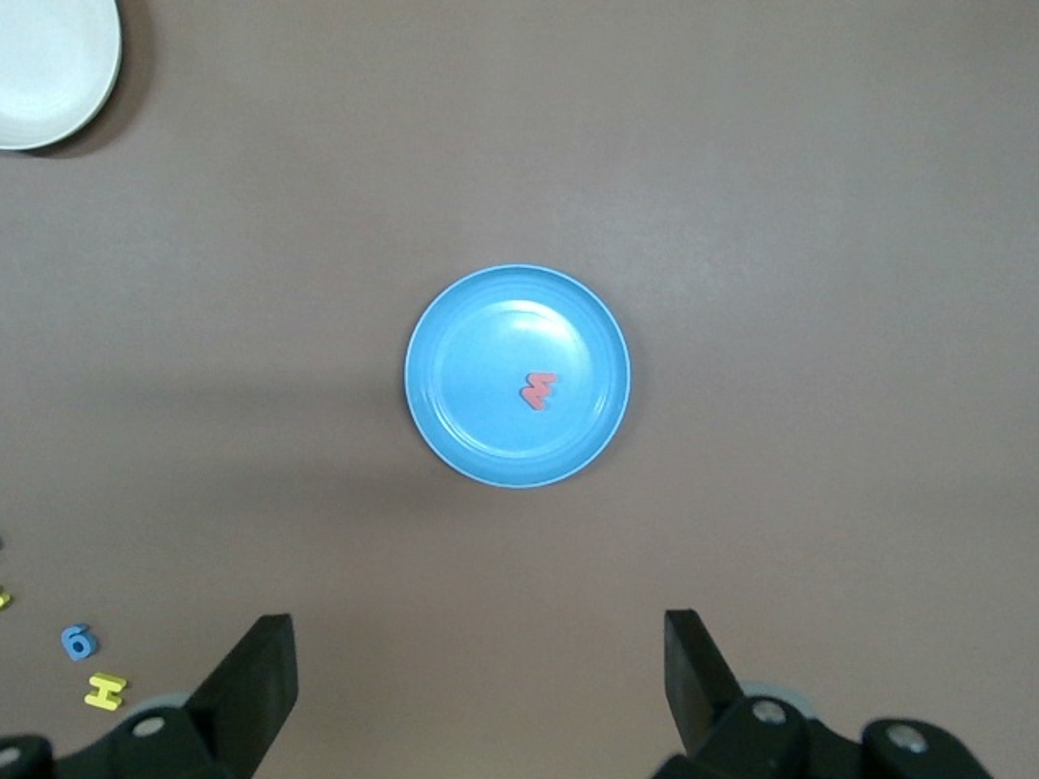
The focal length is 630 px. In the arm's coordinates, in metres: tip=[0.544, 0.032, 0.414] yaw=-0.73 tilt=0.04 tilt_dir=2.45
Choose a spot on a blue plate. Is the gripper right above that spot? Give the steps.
Blue plate: pixel (517, 369)
Where the gripper would land: (523, 405)
Error right in the picture ≈ -0.005 m
Error up in the picture ≈ 0.033 m
Picture right, in the arm's axes = (cos(yaw), sin(yaw)) = (cos(-0.73), sin(-0.73)) = (0.745, -0.667)
Picture up, in the arm's axes = (-sin(yaw), cos(yaw)) = (0.667, 0.745)
Move = error right · picture right + error up · picture up = -0.005 · (0.745, -0.667) + 0.033 · (0.667, 0.745) = (0.018, 0.028) m
Goal = tip + move = (0.544, 0.032) + (0.018, 0.028) = (0.562, 0.060) m
Distance to move = √(0.018² + 0.028²) = 0.033 m
Lined up (within 0.02 m)? 0.033 ≥ 0.02, so no
